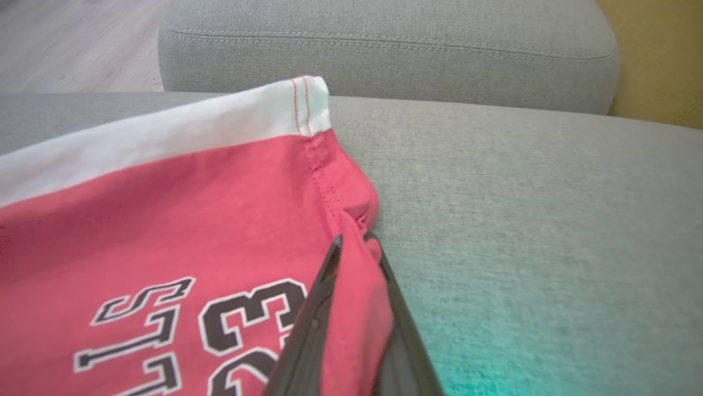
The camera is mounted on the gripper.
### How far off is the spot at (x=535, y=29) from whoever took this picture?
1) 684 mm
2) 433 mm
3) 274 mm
3

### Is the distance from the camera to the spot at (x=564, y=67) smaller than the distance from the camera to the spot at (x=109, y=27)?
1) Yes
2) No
1

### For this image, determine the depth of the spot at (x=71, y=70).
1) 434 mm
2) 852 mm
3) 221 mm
2

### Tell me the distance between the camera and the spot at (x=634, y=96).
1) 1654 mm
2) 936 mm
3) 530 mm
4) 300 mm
4

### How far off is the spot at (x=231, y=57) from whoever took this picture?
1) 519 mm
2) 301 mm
2

